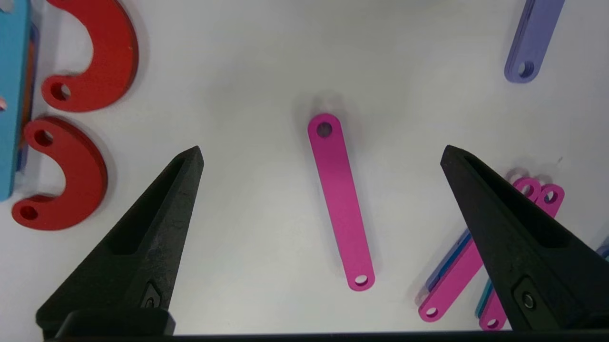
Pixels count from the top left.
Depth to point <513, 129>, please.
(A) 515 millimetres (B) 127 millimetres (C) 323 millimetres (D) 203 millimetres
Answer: D
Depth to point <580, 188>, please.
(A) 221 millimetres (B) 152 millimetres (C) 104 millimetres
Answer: A
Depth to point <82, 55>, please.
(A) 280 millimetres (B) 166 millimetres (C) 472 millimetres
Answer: B
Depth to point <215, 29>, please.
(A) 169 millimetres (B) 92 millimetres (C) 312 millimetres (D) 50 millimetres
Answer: A
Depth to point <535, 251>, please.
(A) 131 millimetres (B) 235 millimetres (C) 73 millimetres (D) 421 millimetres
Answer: C
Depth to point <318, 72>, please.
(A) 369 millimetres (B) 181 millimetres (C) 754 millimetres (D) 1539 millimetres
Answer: B
